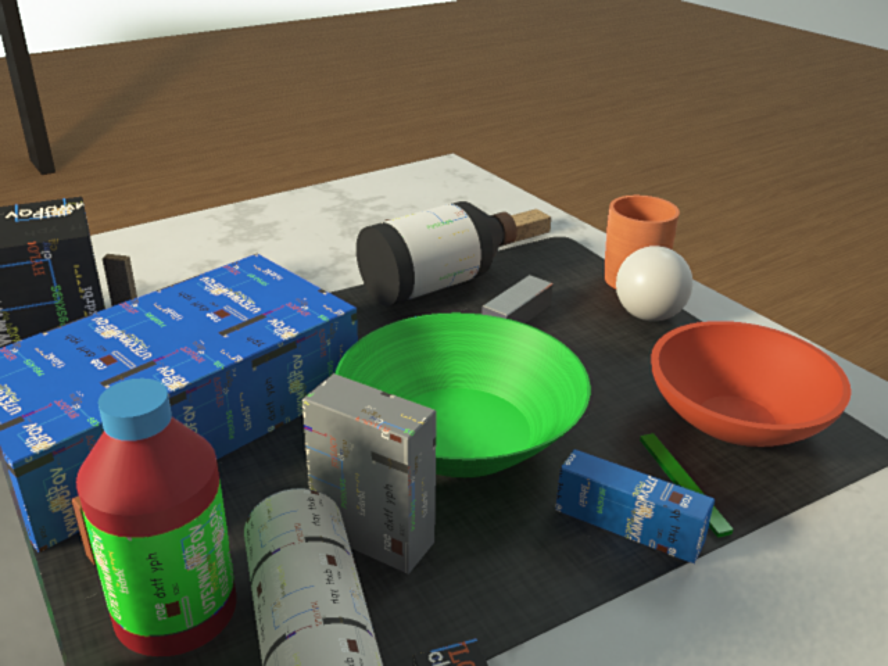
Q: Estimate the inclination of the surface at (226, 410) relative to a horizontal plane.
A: 90°
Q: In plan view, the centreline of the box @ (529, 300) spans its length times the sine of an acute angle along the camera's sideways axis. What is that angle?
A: 37°
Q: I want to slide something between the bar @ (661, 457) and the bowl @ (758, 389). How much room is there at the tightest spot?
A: 2.2 cm
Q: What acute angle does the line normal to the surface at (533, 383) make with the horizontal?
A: 41°
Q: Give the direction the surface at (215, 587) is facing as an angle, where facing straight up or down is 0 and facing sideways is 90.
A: 90°
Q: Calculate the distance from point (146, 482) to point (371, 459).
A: 11.7 cm
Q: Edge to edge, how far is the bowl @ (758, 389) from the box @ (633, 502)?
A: 6.5 cm
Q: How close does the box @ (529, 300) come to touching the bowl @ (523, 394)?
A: 4.9 cm
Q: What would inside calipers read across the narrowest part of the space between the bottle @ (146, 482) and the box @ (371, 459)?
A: 5.5 cm
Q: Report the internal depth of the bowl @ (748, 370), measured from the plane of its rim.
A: 4.0 cm
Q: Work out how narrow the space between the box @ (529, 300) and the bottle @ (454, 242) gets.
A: 3.4 cm
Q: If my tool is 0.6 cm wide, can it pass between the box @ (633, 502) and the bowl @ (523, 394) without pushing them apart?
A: Yes
